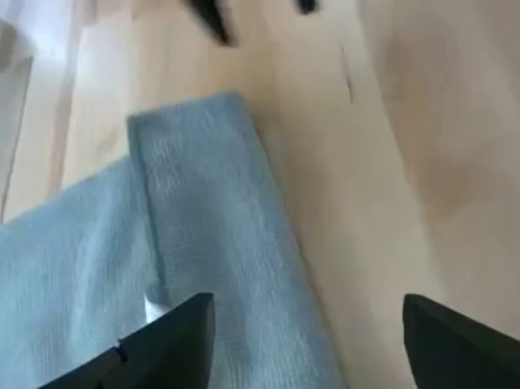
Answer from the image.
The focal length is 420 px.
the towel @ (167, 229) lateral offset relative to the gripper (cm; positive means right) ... -5
